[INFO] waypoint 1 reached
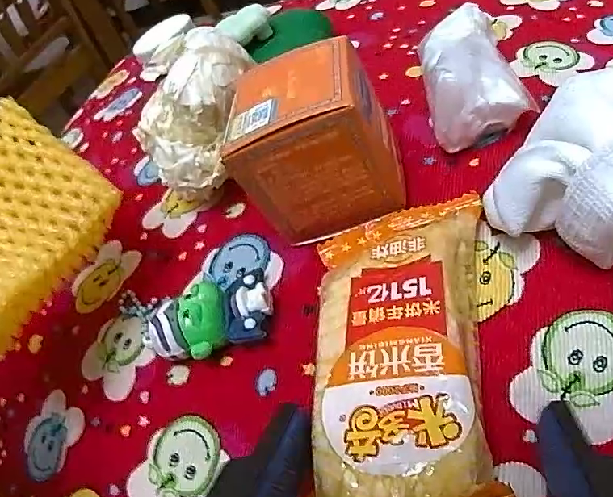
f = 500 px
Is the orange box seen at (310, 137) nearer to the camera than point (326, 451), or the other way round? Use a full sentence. Of point (326, 451) and the orange box seen at (310, 137), the one in front from the camera's view is point (326, 451).
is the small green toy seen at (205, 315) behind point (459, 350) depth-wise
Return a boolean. true
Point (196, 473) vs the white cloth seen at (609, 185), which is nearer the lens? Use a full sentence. Between point (196, 473) and the white cloth seen at (609, 185), the one closer to the camera is the white cloth seen at (609, 185).
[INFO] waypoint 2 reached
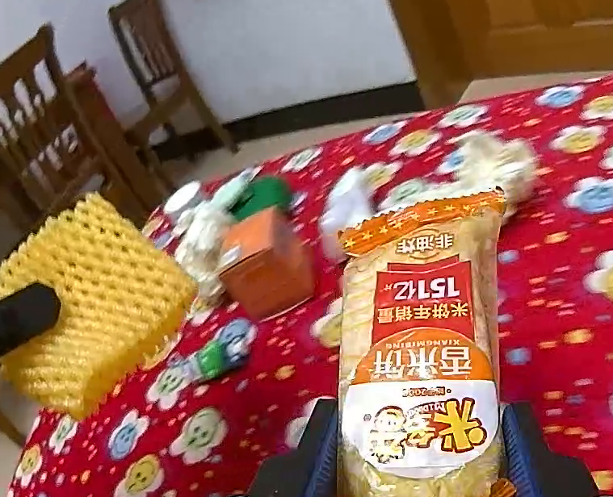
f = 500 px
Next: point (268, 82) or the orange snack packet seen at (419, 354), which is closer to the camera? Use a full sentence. Of the two, point (268, 82) and the orange snack packet seen at (419, 354), the one nearest the camera is the orange snack packet seen at (419, 354).
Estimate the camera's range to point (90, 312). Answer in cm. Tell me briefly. Along the camera's viewing axis, point (90, 312) is 17.6 cm out.
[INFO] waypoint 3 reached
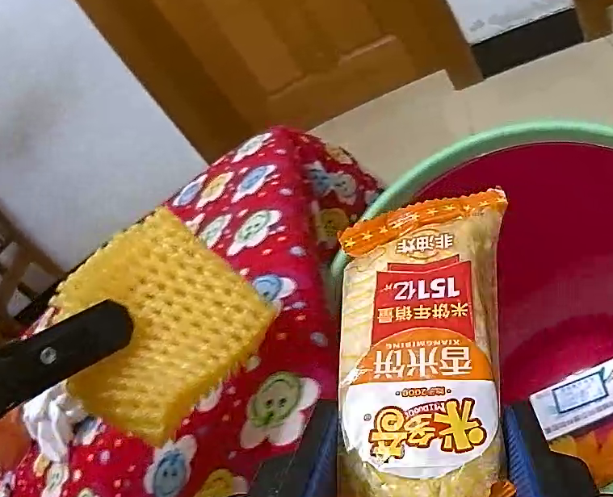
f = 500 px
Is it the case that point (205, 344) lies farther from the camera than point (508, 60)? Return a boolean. false
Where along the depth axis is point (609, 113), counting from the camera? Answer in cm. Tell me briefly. The range from the camera to point (609, 113) is 101.1 cm.
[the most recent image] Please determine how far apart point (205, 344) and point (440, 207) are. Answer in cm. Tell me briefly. The Euclidean distance from point (205, 344) to point (440, 207) measures 9.8 cm.
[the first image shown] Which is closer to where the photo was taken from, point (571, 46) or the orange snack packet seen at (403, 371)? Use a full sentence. For point (571, 46) versus the orange snack packet seen at (403, 371), closer to the camera is the orange snack packet seen at (403, 371).
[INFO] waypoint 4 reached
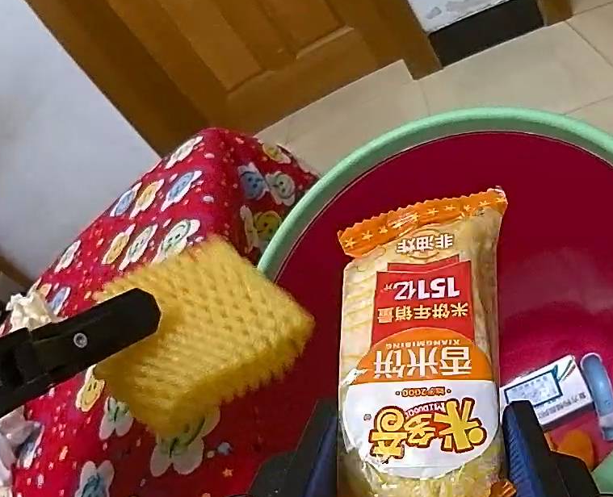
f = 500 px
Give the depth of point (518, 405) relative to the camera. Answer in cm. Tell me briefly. The distance from the camera to point (518, 405) is 10.2 cm.
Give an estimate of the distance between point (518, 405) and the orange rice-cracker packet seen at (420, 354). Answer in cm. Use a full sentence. As the crow flies, point (518, 405) to the orange rice-cracker packet seen at (420, 354) is 2.6 cm.
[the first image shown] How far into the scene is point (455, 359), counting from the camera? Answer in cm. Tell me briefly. The camera's distance to point (455, 359) comes out to 10.8 cm.
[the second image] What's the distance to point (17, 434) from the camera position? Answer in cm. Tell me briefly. Point (17, 434) has a depth from the camera of 144.7 cm.
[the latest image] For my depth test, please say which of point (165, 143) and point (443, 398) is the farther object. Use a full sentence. When point (165, 143) and point (443, 398) are compared by camera distance, the farther is point (165, 143).
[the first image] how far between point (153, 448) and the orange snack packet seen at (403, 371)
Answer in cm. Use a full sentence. The distance separating point (153, 448) and the orange snack packet seen at (403, 371) is roughly 9.2 cm.
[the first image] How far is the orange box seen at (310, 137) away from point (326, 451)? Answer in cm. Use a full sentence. In the real scene, the orange box seen at (310, 137) and point (326, 451) are separated by 8.4 cm, point to point.
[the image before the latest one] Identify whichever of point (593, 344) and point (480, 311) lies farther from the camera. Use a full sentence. Seen from the camera, of point (593, 344) and point (480, 311) the further one is point (593, 344).
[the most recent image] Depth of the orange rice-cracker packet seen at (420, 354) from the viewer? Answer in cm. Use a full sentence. The distance from the camera to the orange rice-cracker packet seen at (420, 354) is 11.1 cm.
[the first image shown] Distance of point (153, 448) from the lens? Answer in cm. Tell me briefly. The z-distance from the camera to point (153, 448) is 15.0 cm.
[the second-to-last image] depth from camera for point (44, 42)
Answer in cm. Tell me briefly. Point (44, 42) has a depth from the camera of 148.4 cm.
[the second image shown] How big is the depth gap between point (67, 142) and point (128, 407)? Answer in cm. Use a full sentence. The camera's distance to point (67, 142) is greater than its distance to point (128, 407) by 106.3 cm.
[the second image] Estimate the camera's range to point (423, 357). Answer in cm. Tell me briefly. Point (423, 357) sits 10.9 cm from the camera.
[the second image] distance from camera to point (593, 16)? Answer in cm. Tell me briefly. Looking through the camera, point (593, 16) is about 132.3 cm away.
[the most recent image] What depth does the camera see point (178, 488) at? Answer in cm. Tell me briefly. The distance between the lens and point (178, 488) is 17.4 cm.
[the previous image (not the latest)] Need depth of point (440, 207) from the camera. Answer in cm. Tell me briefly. The camera's distance to point (440, 207) comes out to 14.0 cm.
